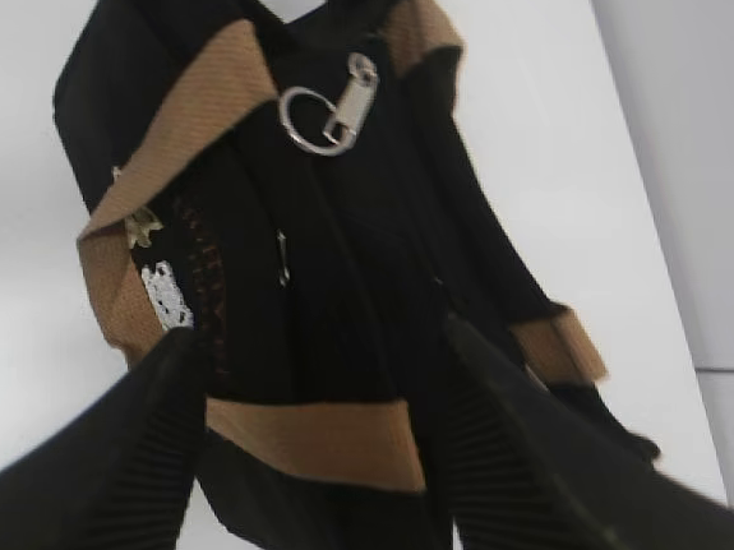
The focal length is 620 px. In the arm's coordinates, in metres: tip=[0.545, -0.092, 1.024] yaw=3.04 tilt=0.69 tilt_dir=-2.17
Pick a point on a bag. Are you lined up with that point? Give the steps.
Bag: at (292, 221)
Going straight down, the gripper lands at: (152, 362)
Error right in the image ≈ 0.021 m
Error up in the image ≈ 0.047 m
Image right, in the arm's axes = (cos(yaw), sin(yaw)) = (cos(3.04), sin(3.04)) = (-0.995, 0.101)
Image up, in the arm's axes = (-sin(yaw), cos(yaw)) = (-0.101, -0.995)
Move = error right × image right + error up × image up = 0.021 × (-0.995, 0.101) + 0.047 × (-0.101, -0.995) = (-0.026, -0.045) m
New position = tip + move = (0.545, -0.092) + (-0.026, -0.045) = (0.519, -0.137) m
Length of the move = √((-0.026)² + (-0.045)²) = 0.052 m
Lined up (within 0.02 m)? 0.052 ≥ 0.02, so no
